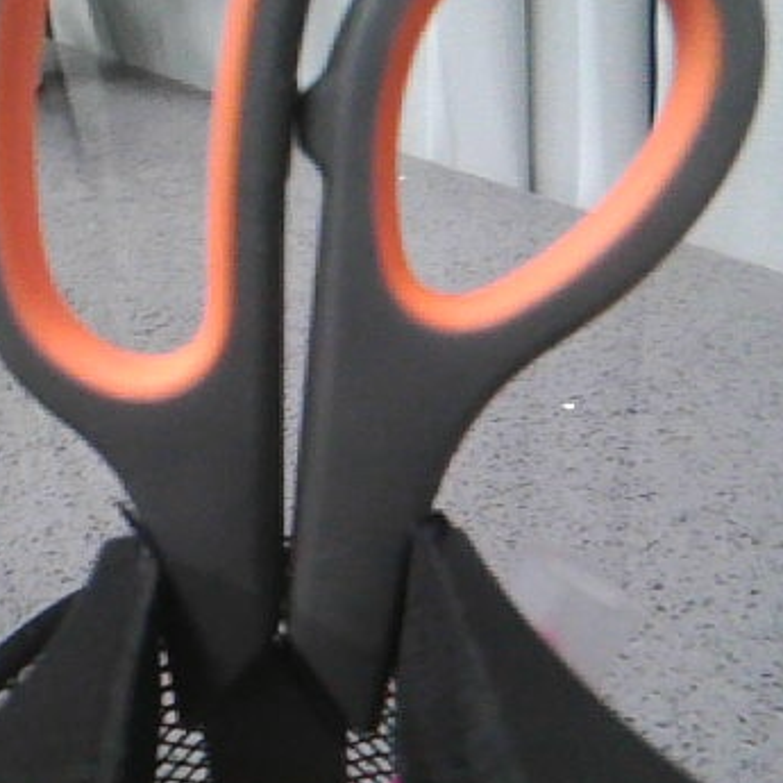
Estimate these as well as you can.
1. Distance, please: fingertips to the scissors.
1 mm
